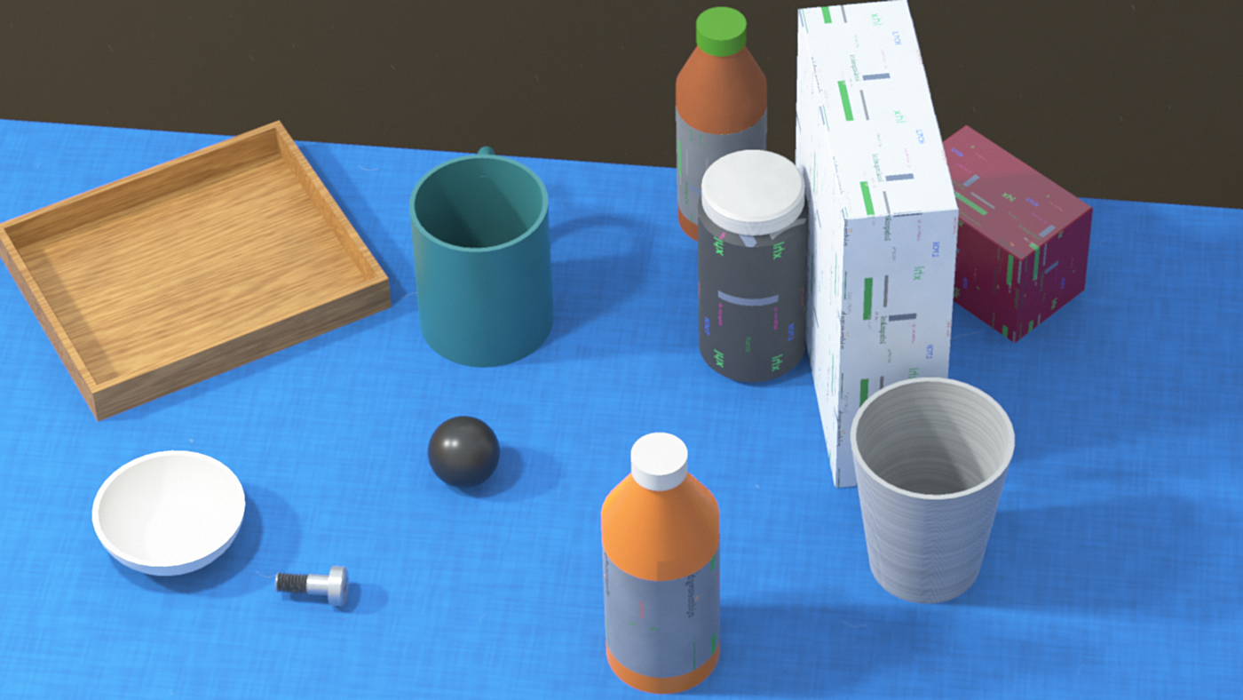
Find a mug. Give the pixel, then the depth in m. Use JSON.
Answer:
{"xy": [482, 284], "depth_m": 2.176}

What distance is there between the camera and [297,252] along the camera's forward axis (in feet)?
7.531

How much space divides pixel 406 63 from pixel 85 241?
1.757 ft

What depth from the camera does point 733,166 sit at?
2.141 metres

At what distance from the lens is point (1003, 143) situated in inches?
109.16

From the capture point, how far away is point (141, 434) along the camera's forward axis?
7.207 ft

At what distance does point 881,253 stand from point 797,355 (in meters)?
0.207

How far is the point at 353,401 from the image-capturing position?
221.2cm

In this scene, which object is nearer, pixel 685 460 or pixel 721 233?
pixel 685 460

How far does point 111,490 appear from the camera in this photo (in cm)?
213.5

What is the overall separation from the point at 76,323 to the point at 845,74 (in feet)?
1.701

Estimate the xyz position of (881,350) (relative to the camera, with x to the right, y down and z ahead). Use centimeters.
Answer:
(14.7, 0.0, 207.3)

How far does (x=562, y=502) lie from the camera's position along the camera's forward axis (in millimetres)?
2153

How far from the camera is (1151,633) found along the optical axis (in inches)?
81.73

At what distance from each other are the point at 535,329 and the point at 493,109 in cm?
61.6

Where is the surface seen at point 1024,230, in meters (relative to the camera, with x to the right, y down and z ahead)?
(0.242, -0.072, 2.197)

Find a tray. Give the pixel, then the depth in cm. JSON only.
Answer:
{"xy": [191, 269], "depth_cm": 228.7}

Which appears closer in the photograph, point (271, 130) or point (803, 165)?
point (803, 165)

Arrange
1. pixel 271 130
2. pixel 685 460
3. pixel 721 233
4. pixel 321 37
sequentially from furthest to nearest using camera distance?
pixel 321 37 > pixel 271 130 > pixel 721 233 > pixel 685 460
